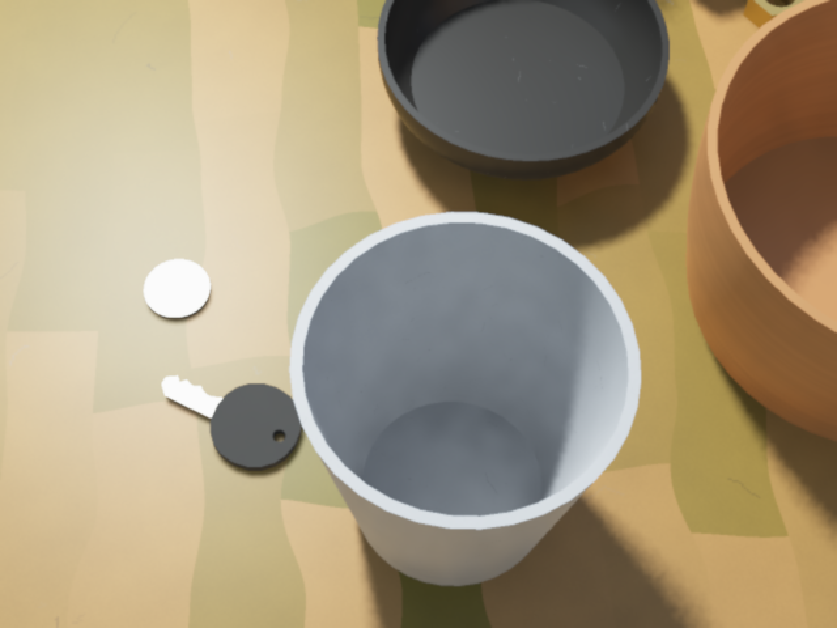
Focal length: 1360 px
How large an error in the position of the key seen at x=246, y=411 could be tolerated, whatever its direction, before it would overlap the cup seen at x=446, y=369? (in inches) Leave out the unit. 0.7
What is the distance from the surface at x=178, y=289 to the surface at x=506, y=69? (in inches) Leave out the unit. 5.4
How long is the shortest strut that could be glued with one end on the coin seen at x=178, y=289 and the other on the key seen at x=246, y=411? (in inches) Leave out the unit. 0.8
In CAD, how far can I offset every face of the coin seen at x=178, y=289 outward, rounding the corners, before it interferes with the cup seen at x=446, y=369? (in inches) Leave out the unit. 2.7
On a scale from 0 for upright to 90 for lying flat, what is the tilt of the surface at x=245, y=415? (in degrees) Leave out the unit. 90
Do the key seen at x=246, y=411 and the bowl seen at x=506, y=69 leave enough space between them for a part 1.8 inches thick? Yes.
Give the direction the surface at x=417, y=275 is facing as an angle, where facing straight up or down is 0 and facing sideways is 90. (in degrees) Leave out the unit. 81
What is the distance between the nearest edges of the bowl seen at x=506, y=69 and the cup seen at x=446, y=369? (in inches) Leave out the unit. 2.6
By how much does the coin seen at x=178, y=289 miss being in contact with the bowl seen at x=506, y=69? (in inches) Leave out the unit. 3.2
